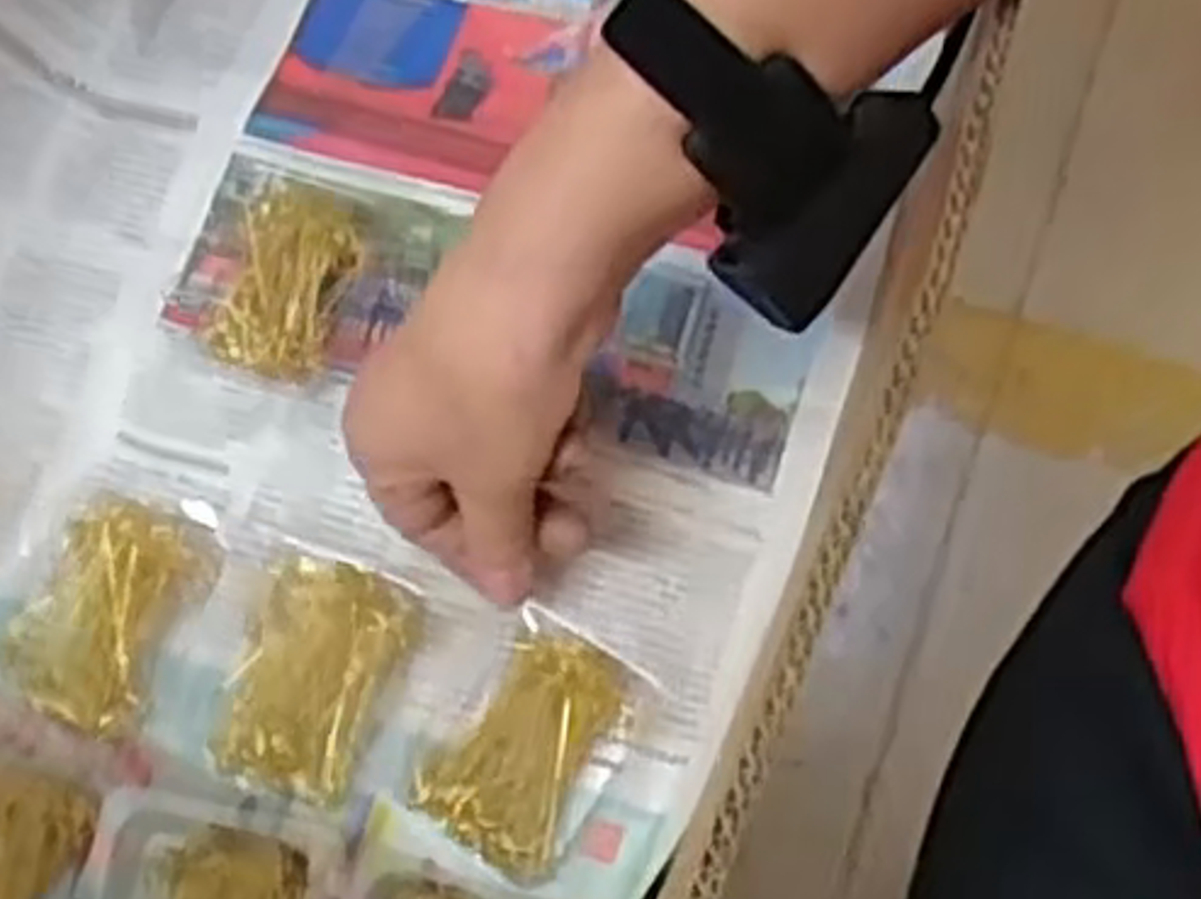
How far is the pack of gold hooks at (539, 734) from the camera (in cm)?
51.2
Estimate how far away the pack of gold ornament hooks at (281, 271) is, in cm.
56.8
